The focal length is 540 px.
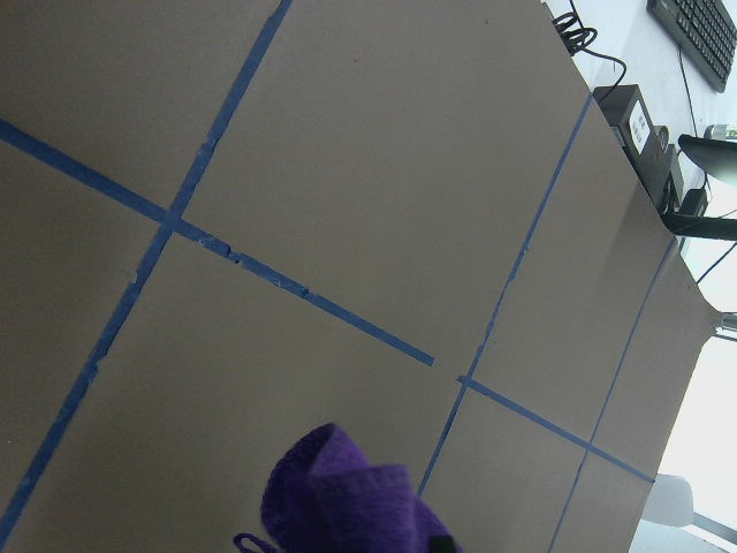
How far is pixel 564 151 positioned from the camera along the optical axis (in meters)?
0.672

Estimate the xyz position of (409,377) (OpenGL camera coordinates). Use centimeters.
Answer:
(4.2, -10.1, -55.4)

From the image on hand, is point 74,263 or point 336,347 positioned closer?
point 74,263

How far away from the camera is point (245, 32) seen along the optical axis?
37.1 centimetres

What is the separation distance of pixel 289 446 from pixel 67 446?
0.178m

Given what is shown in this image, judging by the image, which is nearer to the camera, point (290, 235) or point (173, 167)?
point (173, 167)

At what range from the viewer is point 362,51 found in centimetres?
43.8

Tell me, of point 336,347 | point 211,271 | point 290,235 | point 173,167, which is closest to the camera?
point 173,167

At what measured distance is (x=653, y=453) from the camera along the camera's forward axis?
1121 mm

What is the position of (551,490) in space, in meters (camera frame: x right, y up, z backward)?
(0.281, -0.325, -0.827)

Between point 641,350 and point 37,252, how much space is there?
961 mm

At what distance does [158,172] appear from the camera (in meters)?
0.349

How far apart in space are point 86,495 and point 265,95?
0.303m

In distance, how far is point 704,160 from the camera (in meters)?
0.852

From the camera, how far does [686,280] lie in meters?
1.058

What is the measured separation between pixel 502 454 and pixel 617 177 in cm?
42.9

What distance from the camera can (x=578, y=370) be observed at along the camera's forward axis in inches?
31.96

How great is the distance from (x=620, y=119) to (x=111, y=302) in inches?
30.72

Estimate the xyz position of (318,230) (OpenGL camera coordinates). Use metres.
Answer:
(-0.042, 0.040, -0.443)

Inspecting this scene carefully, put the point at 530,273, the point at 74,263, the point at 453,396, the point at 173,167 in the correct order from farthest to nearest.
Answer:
1. the point at 530,273
2. the point at 453,396
3. the point at 173,167
4. the point at 74,263

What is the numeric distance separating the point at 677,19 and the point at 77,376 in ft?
3.779

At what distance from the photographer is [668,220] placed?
1.029 meters

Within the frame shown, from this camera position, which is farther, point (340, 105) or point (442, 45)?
point (442, 45)
